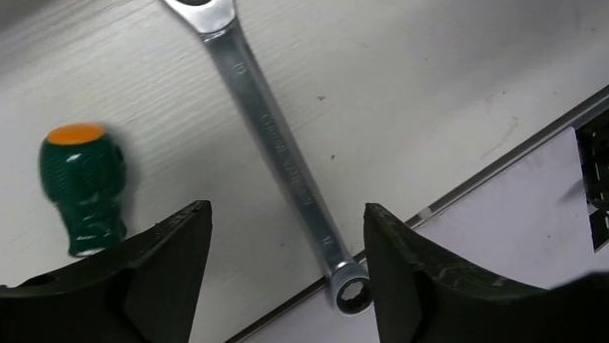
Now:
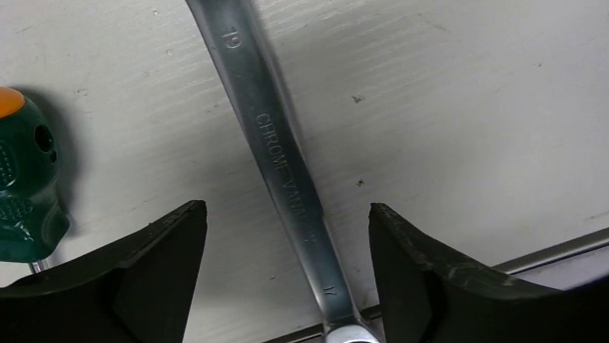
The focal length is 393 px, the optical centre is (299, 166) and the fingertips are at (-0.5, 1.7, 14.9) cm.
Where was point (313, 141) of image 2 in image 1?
[297, 131]
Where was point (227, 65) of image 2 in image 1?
[236, 87]
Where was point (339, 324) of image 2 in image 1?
[339, 267]
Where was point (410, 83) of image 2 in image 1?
[353, 82]
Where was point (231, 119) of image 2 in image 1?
[239, 125]
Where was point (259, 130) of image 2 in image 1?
[263, 126]
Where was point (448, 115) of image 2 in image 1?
[380, 100]
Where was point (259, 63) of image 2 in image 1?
[258, 82]
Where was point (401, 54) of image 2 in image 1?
[344, 64]
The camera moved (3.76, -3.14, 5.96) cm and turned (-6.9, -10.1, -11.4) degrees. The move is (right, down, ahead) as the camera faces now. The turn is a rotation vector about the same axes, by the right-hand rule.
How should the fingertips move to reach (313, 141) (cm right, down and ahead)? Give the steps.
Same point in image 1: (297, 131)
Lens distortion: small
With the camera's turn undone = (297, 131) rotated by (6.9, 10.1, 11.4) degrees = (379, 89)
Shift in x = 379 - 313 = 66 px
Pixels from centre = 379 - 299 = 80 px
Depth = (focal length × move right - pixels from centre × move ahead) / shift = (393 × 3.76 - 80 × 5.96) / 66 = (1477.68 - 476.8) / 66 = 1000.88 / 66 = 15.2 cm
Right of the camera = (x - centre x) × depth / focal length = (313 - 299) × 15.2 / 393 = 0.5 cm
Down from the camera = (y - centre y) × depth / focal length = (141 - 166) × 15.2 / 393 = -1.0 cm
From the fingertips = (right, down, depth) - fingertips = (0.5, -1.0, 15.2) - (-0.5, 1.7, 14.9) = (1.0, -2.7, 0.3) cm
Between the fingers? no
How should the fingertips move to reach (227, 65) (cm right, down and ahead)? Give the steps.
Same point in image 1: (236, 87)
Lens distortion: small
With the camera's turn undone = (236, 87) rotated by (6.9, 10.1, 11.4) degrees = (327, 33)
Shift in x = 327 - 227 = 100 px
Pixels from centre = 327 - 299 = 28 px
Depth = (focal length × move right - pixels from centre × move ahead) / shift = (393 × 3.76 - 28 × 5.96) / 100 = (1477.68 - 166.88) / 100 = 1310.8 / 100 = 13.1 cm
Right of the camera = (x - centre x) × depth / focal length = (227 - 299) × 13.1 / 393 = -2.4 cm
Down from the camera = (y - centre y) × depth / focal length = (65 - 166) × 13.1 / 393 = -3.4 cm
From the fingertips = (right, down, depth) - fingertips = (-2.4, -3.4, 13.1) - (-0.5, 1.7, 14.9) = (-1.9, -5.1, -1.8) cm
Between the fingers? no
